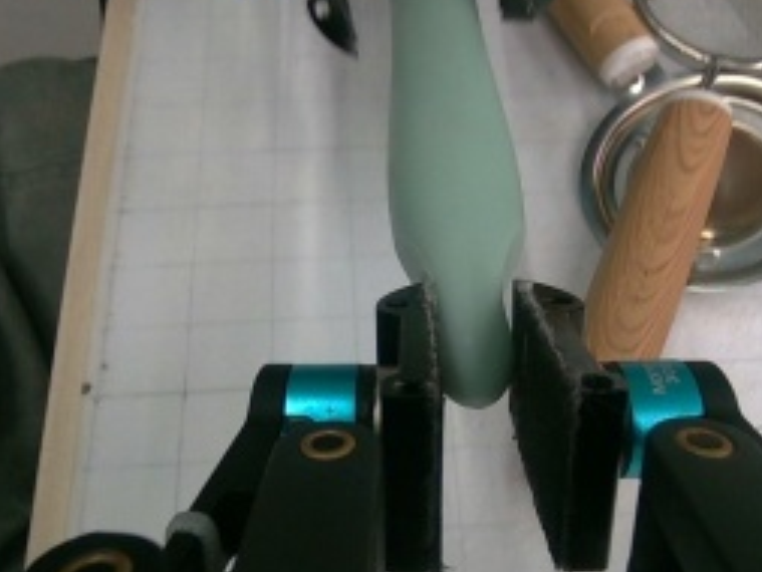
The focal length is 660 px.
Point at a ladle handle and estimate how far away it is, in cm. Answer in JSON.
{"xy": [652, 245], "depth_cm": 17.1}
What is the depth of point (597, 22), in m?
0.210
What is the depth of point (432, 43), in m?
0.123
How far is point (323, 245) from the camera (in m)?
0.195
